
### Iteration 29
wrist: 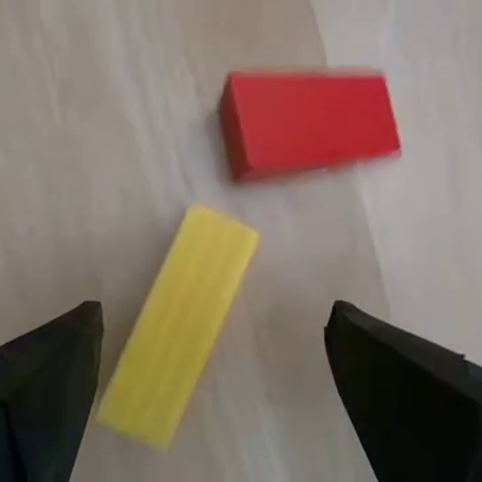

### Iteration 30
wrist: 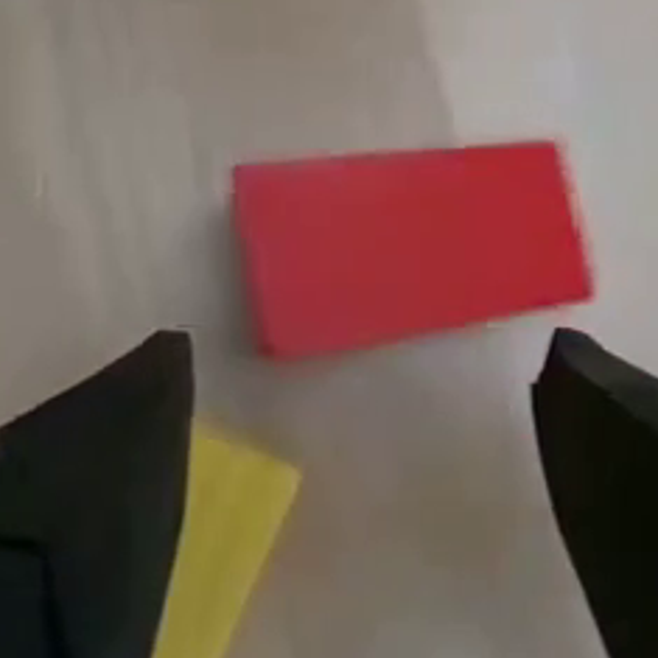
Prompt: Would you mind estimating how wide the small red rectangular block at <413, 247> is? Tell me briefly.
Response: The small red rectangular block at <413, 247>: about 30 millimeters.

